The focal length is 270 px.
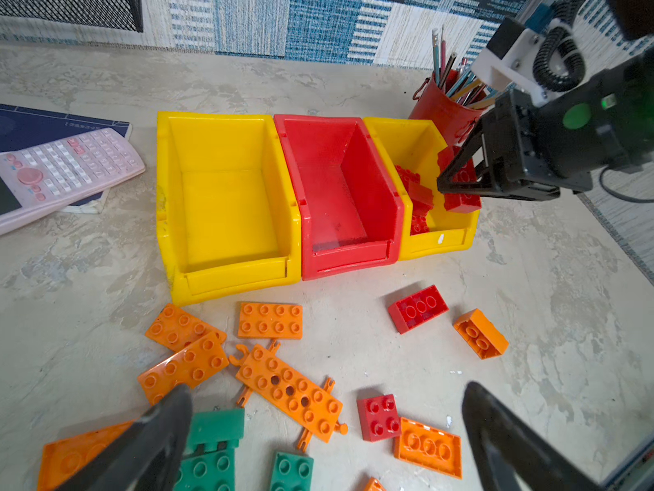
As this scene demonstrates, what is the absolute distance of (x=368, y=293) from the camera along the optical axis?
33.3 cm

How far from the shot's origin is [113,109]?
365mm

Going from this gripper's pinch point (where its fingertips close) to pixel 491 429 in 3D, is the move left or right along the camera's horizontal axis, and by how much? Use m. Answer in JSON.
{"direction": "right", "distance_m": 0.049}

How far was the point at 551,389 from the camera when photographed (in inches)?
13.27

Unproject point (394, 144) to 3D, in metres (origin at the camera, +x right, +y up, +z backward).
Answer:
(0.101, 0.143, -0.409)

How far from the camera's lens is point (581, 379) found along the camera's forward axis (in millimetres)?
355

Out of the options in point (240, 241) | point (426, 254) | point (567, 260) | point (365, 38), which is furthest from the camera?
point (365, 38)

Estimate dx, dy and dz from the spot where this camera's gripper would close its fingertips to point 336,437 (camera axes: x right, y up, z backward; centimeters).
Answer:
(0.9, -11.5, -16.0)

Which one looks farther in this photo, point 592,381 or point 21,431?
point 592,381

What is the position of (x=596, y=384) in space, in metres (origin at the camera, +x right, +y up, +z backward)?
(0.346, -0.167, -0.358)

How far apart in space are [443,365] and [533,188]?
0.199 meters

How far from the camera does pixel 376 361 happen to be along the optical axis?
29.7cm

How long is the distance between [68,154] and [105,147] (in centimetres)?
3.4

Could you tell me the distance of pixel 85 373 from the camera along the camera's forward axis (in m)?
0.230

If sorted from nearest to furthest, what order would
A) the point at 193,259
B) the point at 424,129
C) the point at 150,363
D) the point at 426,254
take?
the point at 150,363 < the point at 193,259 < the point at 426,254 < the point at 424,129

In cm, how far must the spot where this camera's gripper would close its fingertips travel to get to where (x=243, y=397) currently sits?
18.5

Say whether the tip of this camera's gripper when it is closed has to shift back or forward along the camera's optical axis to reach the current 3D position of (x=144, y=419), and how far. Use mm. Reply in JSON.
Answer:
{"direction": "back", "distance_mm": 20}

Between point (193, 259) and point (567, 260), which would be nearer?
point (193, 259)

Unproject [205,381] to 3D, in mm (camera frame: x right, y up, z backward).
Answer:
(-109, -113, -249)

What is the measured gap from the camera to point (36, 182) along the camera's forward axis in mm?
266

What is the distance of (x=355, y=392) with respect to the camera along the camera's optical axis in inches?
10.92

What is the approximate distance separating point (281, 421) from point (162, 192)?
0.710ft

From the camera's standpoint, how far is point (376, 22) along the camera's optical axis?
557mm

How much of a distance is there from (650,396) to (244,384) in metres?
0.525

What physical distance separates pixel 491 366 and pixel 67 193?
0.492m

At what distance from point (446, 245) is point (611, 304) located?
321 millimetres

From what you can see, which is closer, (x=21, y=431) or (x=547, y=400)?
(x=21, y=431)
